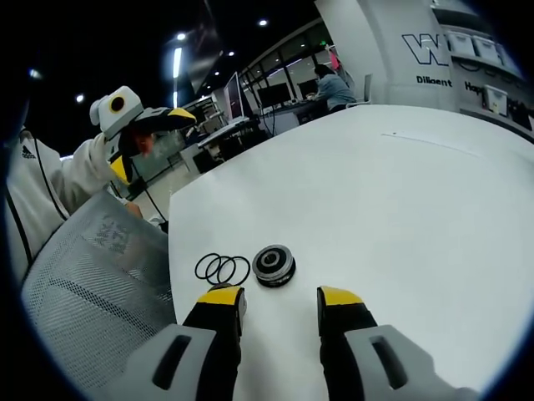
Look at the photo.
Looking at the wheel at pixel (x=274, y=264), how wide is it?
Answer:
4.0 cm or so.
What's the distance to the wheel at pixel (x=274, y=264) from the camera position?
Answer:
Close to 15.9 cm.
